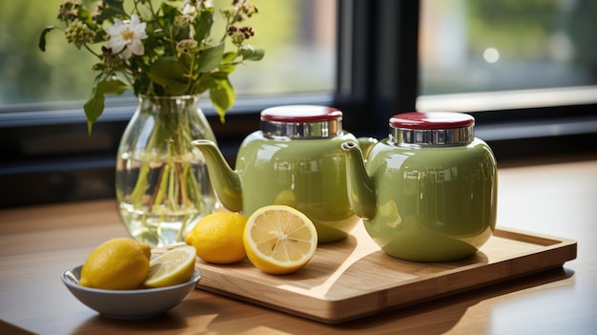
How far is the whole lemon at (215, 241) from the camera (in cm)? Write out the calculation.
Opposite edges: (184, 238), (243, 238)
Actual span ≈ 5.3 cm
Apparent span = 243 - 184 = 59 px
Focal length ≈ 1380 px
Distance = focal length · actual span / apparent span = 1380 · 5.3 / 59 = 124.0 cm
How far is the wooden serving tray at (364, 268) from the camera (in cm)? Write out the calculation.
Opposite edges: (197, 268), (575, 241)
Actual span ≈ 32.8 cm
Apparent span = √((575 - 197)² + (268 - 241)²) = 379 px
Distance = focal length · actual span / apparent span = 1380 · 32.8 / 379 = 119.4 cm
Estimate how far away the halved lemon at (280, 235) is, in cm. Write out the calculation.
Opposite edges: (243, 239), (317, 239)
Actual span ≈ 6.4 cm
Apparent span = 317 - 243 = 74 px
Distance = focal length · actual span / apparent span = 1380 · 6.4 / 74 = 119.4 cm
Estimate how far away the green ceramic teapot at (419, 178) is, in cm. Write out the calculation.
Opposite edges: (347, 186), (497, 186)
Actual span ≈ 13.2 cm
Apparent span = 497 - 347 = 150 px
Distance = focal length · actual span / apparent span = 1380 · 13.2 / 150 = 121.4 cm
